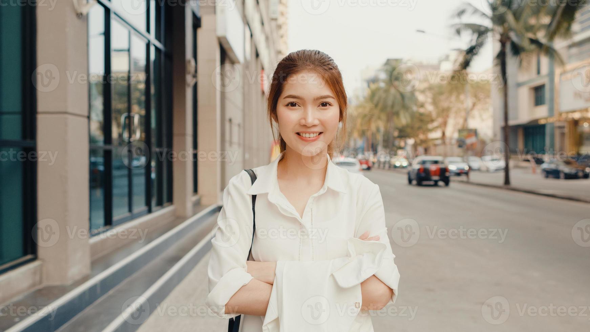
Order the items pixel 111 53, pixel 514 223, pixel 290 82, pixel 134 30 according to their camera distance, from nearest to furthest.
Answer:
pixel 290 82
pixel 111 53
pixel 134 30
pixel 514 223

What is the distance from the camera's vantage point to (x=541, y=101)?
137 ft

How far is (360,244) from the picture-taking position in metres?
1.60

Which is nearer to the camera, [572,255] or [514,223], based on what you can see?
[572,255]

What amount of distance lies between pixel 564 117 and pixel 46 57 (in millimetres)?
38038

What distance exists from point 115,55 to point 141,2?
169 centimetres

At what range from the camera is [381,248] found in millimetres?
1585

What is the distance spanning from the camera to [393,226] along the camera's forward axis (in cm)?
930

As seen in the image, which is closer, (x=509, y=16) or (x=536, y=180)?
(x=509, y=16)

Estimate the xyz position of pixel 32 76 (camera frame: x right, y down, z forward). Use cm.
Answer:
(-247, -84, 421)

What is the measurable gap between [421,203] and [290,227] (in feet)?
41.8

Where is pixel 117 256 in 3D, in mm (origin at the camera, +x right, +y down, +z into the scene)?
(-2154, 1101, 5445)

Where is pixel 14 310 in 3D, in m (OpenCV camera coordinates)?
(-2.16, 1.11, 3.46)

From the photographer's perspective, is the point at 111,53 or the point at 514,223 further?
the point at 514,223

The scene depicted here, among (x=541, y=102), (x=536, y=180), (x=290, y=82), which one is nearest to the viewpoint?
(x=290, y=82)

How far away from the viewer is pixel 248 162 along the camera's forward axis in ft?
70.2

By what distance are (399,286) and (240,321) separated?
3833 mm

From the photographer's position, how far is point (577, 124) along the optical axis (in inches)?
1377

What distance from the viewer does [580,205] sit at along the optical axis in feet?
43.6

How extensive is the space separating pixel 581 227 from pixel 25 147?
995 centimetres

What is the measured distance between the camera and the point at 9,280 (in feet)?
12.1

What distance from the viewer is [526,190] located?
18344mm

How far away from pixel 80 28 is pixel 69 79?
64cm
